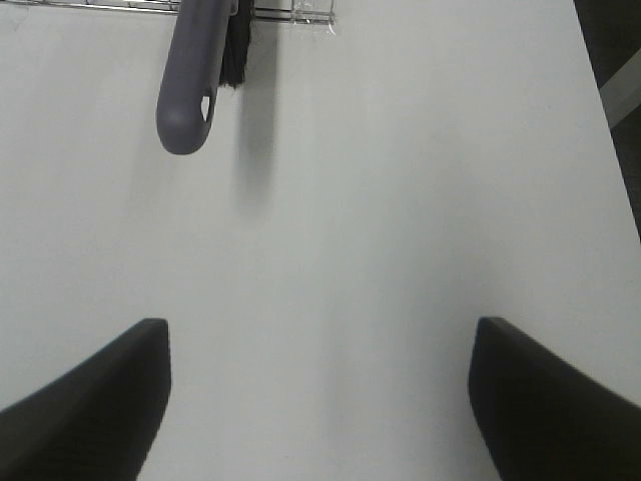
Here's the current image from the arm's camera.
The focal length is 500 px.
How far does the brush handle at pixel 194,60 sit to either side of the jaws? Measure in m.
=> 0.07 m left
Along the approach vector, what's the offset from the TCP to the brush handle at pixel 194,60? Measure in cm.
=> 19 cm
